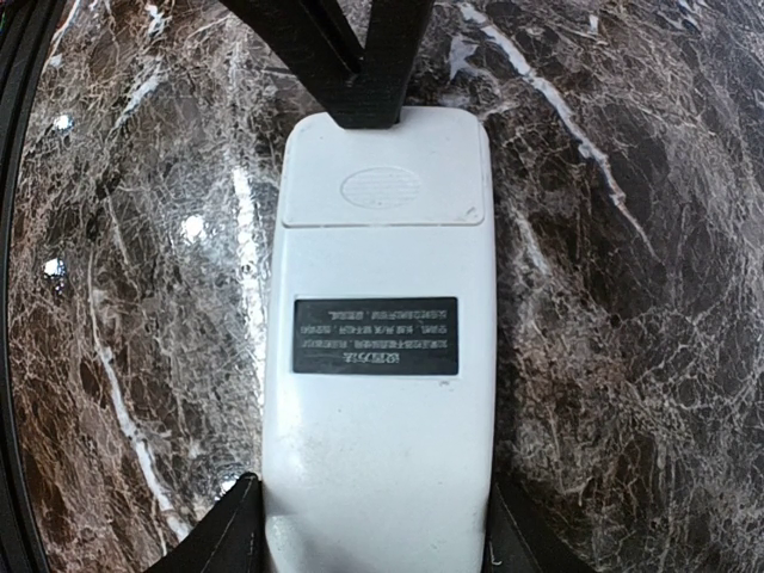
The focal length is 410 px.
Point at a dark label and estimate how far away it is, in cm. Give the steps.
Location: (390, 337)
Opposite edges: (294, 336), (457, 336)
Size in pixels = 457 - 294 = 163 px
True size ~ 3.6 cm
Depth = focal length * true size / size in pixels = 410 * 3.6 / 163 = 9.1 cm
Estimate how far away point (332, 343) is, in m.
0.09
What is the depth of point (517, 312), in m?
0.10
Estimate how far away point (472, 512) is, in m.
0.08
